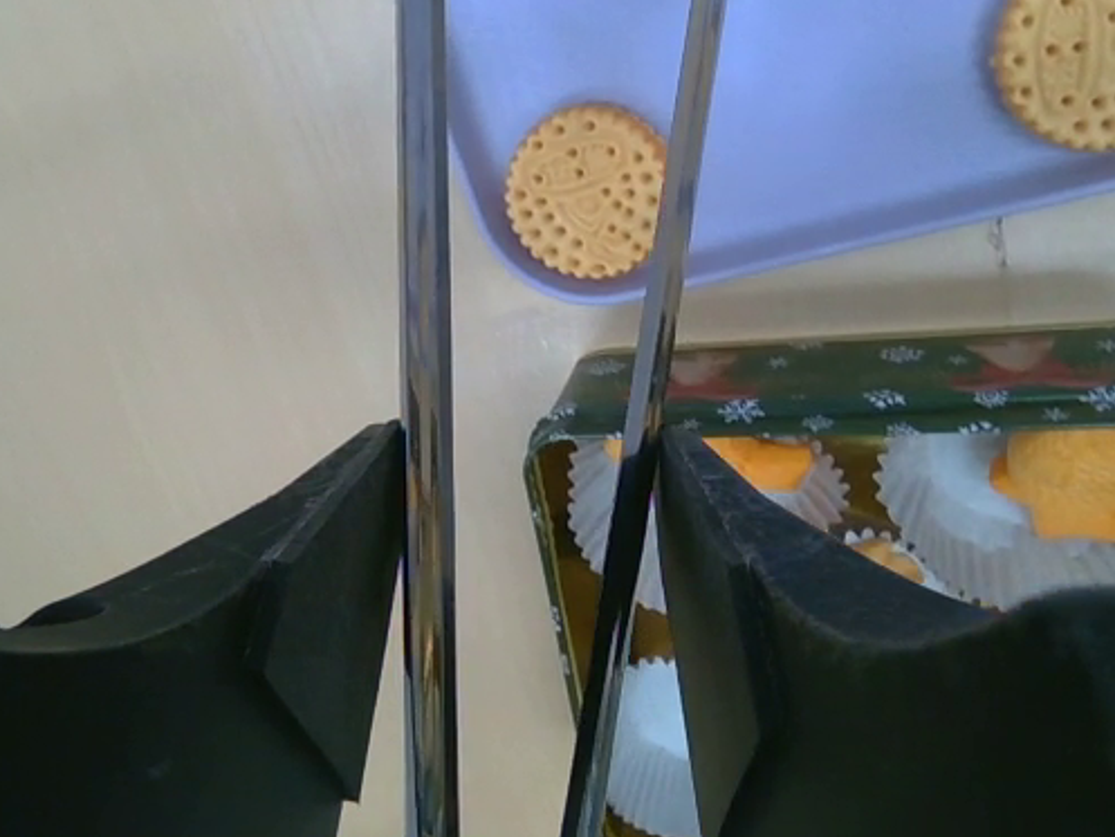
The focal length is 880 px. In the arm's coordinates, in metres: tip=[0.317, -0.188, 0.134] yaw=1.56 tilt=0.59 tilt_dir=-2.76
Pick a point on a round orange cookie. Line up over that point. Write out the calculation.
Round orange cookie: pixel (584, 191)
Where the gripper would land: (638, 275)
Gap right in the picture: about -0.014 m
Gap up in the picture: about 0.023 m
Picture right, in the arm's axes = (cos(yaw), sin(yaw)) = (cos(1.56), sin(1.56)) = (0.011, 1.000)
Picture up, in the arm's axes = (-sin(yaw), cos(yaw)) = (-1.000, 0.011)
Move = gap right * picture right + gap up * picture up = -0.014 * (0.011, 1.000) + 0.023 * (-1.000, 0.011) = (-0.023, -0.014) m
New position = tip + move = (0.317, -0.188) + (-0.023, -0.014) = (0.294, -0.202) m
Distance to move = sqrt((-0.023)^2 + (-0.014)^2) = 0.027 m
Lined up before the move (within 0.02 m)? 0.027 >= 0.02, so no
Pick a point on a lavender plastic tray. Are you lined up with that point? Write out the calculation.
Lavender plastic tray: pixel (828, 63)
Where the gripper would land: (638, 275)
Gap right in the picture: about 0.046 m
Gap up in the picture: about 0.057 m
Picture right, in the arm's axes = (cos(yaw), sin(yaw)) = (cos(1.56), sin(1.56)) = (0.011, 1.000)
Picture up, in the arm's axes = (-sin(yaw), cos(yaw)) = (-1.000, 0.011)
Move = gap right * picture right + gap up * picture up = 0.046 * (0.011, 1.000) + 0.057 * (-1.000, 0.011) = (-0.056, 0.047) m
New position = tip + move = (0.317, -0.188) + (-0.056, 0.047) = (0.261, -0.141) m
Distance to move = sqrt((-0.056)^2 + 0.047^2) = 0.073 m
Lined up (within 0.02 m)? 0.073 >= 0.02, so no
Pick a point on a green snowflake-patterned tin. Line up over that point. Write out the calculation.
Green snowflake-patterned tin: pixel (898, 382)
Where the gripper would land: (638, 275)
Gap right in the picture: about 0.069 m
Gap up in the picture: about -0.017 m
Picture right, in the arm's axes = (cos(yaw), sin(yaw)) = (cos(1.56), sin(1.56)) = (0.011, 1.000)
Picture up, in the arm's axes = (-sin(yaw), cos(yaw)) = (-1.000, 0.011)
Move = gap right * picture right + gap up * picture up = 0.069 * (0.011, 1.000) + (-0.017) * (-1.000, 0.011) = (0.018, 0.069) m
New position = tip + move = (0.317, -0.188) + (0.018, 0.069) = (0.335, -0.119) m
Distance to move = sqrt(0.018^2 + 0.069^2) = 0.071 m
Lined up before the move (within 0.02 m)? 0.071 >= 0.02, so no
